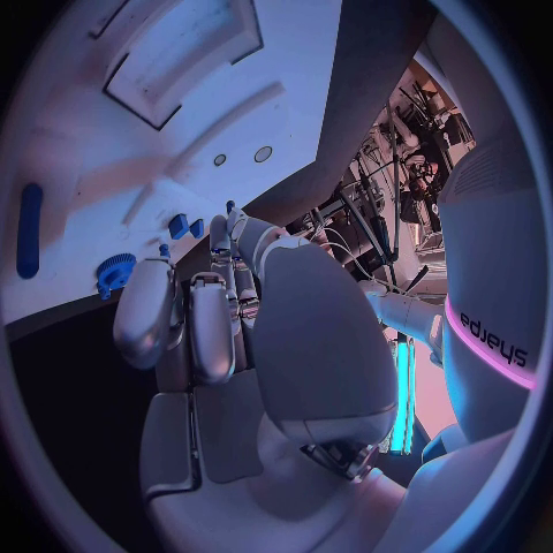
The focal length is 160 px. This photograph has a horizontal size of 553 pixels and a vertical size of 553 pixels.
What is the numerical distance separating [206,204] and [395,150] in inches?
29.52

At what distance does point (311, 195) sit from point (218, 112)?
0.390 m

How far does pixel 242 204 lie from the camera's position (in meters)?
0.247

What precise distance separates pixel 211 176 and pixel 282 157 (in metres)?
0.097

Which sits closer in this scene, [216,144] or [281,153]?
[216,144]

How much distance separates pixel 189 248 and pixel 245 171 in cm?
18.4

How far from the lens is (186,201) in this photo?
151 millimetres

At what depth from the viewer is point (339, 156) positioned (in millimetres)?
265

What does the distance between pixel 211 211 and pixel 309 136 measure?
157mm

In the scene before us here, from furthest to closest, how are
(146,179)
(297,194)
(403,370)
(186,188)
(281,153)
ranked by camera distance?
1. (403,370)
2. (297,194)
3. (281,153)
4. (186,188)
5. (146,179)

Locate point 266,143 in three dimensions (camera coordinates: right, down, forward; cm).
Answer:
(-0.6, -11.2, 14.1)

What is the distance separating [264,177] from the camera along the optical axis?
206 mm

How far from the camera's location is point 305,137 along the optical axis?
0.543 ft

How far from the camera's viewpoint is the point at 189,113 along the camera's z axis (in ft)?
0.240

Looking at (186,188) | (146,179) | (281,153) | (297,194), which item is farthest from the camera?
(297,194)

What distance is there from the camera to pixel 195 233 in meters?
0.198

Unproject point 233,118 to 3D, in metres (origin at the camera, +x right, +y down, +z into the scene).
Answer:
(-0.030, -0.098, 0.094)

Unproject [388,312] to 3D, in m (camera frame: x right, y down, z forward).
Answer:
(0.352, 0.089, 0.384)

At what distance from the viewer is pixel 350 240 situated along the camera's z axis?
4.509ft

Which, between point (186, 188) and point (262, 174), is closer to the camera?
point (186, 188)

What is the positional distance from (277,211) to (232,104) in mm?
321

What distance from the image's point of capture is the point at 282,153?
175 mm
